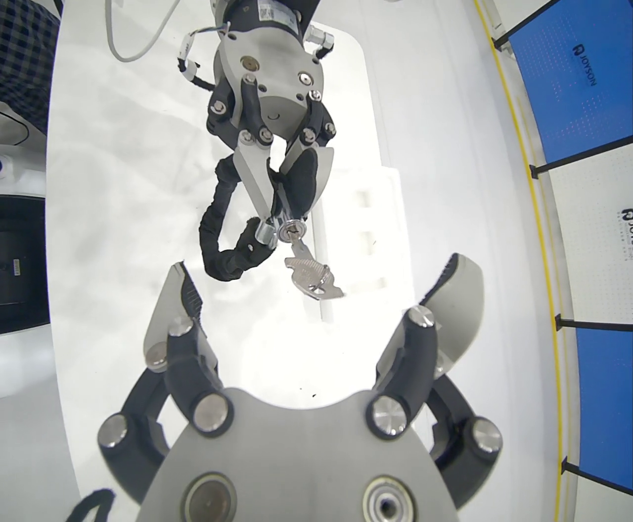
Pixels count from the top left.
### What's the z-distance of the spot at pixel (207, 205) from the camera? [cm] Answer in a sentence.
From the lens, the spot at pixel (207, 205) is about 38.8 cm away.

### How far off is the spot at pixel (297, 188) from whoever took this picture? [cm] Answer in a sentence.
Looking through the camera, the spot at pixel (297, 188) is about 15.5 cm away.

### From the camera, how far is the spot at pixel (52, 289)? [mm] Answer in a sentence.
From the lens, the spot at pixel (52, 289) is about 294 mm away.

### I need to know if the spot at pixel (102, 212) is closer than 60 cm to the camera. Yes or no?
Yes

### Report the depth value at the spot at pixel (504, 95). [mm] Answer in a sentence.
The spot at pixel (504, 95) has a depth from the camera of 2114 mm.

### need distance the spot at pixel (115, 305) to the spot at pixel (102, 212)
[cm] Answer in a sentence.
The direct distance between the spot at pixel (115, 305) and the spot at pixel (102, 212) works out to 13.4 cm.

